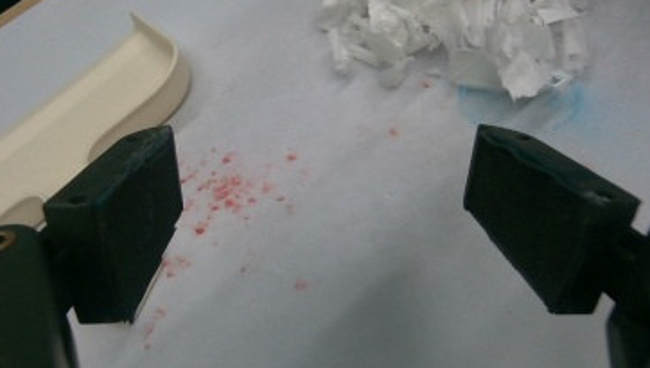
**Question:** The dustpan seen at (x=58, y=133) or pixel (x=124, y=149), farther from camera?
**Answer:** dustpan seen at (x=58, y=133)

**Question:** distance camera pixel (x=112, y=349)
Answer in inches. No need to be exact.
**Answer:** 6

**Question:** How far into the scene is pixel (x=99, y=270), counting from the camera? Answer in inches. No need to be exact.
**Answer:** 3

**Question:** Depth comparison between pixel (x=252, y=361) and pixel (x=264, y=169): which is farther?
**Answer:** pixel (x=264, y=169)

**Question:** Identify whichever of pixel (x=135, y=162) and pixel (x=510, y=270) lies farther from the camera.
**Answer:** pixel (x=510, y=270)

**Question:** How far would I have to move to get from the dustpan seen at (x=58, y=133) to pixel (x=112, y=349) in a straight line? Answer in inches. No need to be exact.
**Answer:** 6

